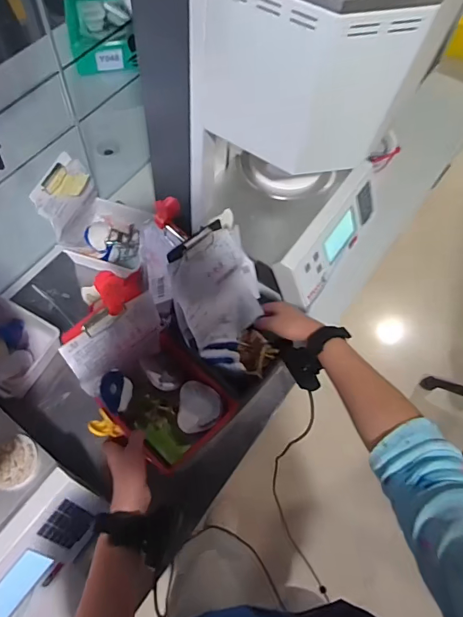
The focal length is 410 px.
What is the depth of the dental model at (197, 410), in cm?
64.3
